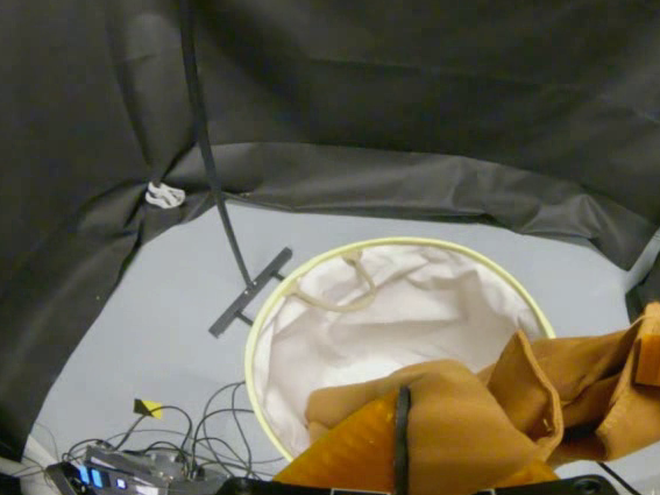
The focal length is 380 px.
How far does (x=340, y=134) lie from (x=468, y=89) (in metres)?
0.342

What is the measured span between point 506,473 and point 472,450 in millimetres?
15

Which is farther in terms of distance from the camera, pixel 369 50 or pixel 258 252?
pixel 258 252

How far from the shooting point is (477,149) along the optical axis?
87.0cm

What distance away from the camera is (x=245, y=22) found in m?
0.670

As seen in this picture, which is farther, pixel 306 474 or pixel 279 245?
pixel 279 245

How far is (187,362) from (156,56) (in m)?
0.867

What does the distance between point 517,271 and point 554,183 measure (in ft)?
1.004

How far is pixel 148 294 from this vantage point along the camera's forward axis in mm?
1036

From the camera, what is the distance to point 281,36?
69.3 cm

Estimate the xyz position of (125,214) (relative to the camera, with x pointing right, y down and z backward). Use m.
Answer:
(-0.666, -0.103, -1.065)

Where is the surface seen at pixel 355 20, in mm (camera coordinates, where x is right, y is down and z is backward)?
(19, -519, -638)

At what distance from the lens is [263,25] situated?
0.672 m

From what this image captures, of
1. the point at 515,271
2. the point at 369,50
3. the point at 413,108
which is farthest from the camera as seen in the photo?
the point at 515,271

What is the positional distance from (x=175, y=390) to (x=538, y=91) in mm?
1220

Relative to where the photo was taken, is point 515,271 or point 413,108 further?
point 515,271

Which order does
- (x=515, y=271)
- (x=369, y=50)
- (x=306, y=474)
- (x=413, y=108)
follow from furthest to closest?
(x=515, y=271) → (x=413, y=108) → (x=369, y=50) → (x=306, y=474)

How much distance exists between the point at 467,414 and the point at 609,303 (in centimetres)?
108.0

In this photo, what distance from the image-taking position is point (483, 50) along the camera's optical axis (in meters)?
0.640

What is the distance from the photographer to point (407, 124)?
84.8 centimetres

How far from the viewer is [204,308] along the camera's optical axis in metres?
1.002

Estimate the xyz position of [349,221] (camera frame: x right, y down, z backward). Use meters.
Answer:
(0.054, -0.082, -1.069)

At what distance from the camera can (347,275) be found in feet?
1.672
